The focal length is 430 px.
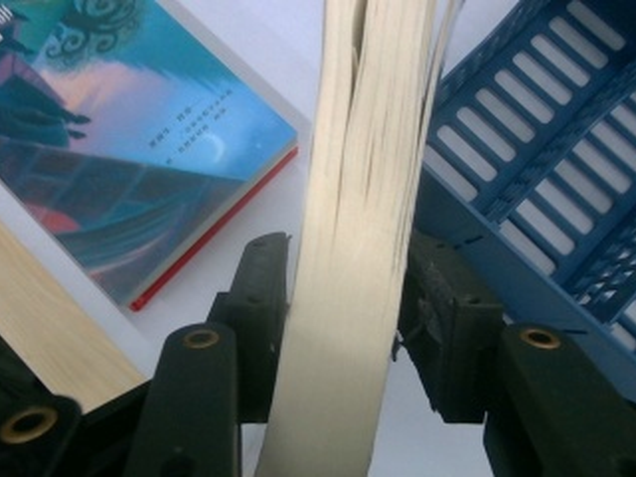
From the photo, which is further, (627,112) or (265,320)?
(627,112)

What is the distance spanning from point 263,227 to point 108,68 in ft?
0.52

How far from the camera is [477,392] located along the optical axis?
7.8cm

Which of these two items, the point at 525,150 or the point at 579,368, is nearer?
the point at 579,368

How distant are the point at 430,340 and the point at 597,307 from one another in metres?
0.24

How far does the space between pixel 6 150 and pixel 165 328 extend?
168mm

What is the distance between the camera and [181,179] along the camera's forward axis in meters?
0.29

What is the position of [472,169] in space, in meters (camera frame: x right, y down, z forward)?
(0.122, -0.054, 0.345)

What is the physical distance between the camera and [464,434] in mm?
319

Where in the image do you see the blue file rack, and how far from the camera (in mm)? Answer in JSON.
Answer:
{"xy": [579, 179], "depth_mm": 349}

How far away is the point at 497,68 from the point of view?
1.184 feet

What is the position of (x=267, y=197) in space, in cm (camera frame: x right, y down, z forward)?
(-4.0, -3.2, 33.9)

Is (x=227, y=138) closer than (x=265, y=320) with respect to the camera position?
No

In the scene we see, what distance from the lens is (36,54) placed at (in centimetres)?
30.2

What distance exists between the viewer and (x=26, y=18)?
306 mm

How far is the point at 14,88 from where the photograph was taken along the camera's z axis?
11.72 inches

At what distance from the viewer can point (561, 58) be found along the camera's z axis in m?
0.36

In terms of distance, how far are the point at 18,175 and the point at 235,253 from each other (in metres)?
0.16
